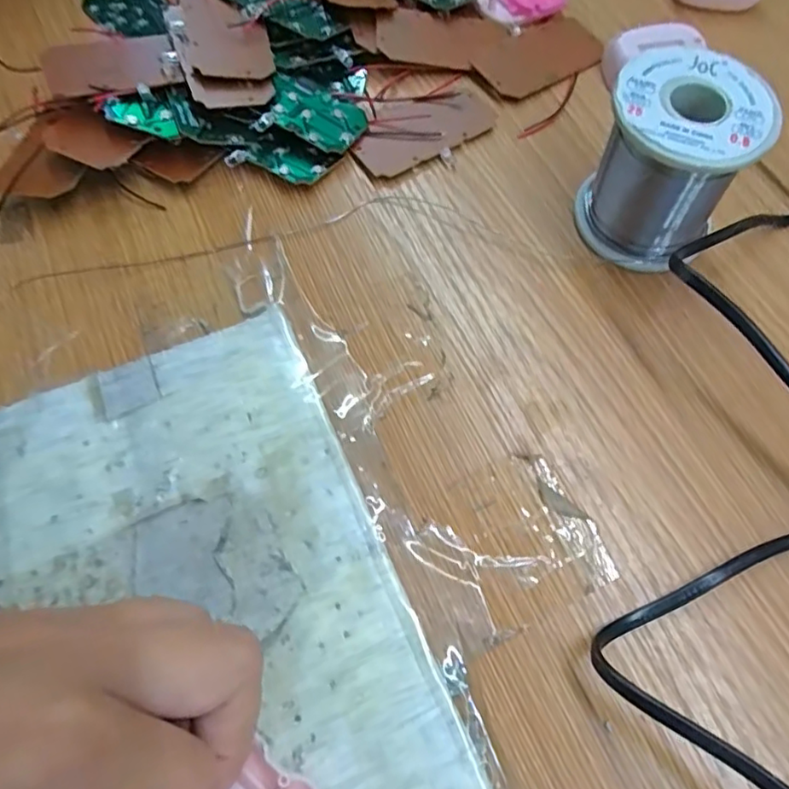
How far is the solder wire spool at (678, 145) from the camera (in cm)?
24.6
